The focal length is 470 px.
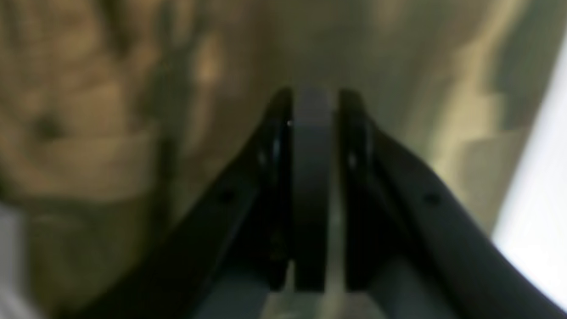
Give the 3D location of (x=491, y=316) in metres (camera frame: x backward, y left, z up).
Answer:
(-0.056, -0.026, -0.020)

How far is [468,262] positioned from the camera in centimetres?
6.5

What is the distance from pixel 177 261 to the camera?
2.75 inches

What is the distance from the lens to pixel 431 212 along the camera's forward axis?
0.075m

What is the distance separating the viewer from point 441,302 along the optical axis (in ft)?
0.202

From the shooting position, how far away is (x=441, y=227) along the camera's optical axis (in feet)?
0.235

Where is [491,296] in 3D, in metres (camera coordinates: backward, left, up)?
(-0.059, -0.027, -0.018)

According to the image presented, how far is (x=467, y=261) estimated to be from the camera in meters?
0.065

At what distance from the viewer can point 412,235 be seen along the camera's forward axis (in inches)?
2.86

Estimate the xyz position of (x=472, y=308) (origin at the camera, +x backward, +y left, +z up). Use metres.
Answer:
(-0.057, -0.024, -0.019)

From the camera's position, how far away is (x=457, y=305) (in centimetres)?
5.8

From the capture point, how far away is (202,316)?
0.063 meters
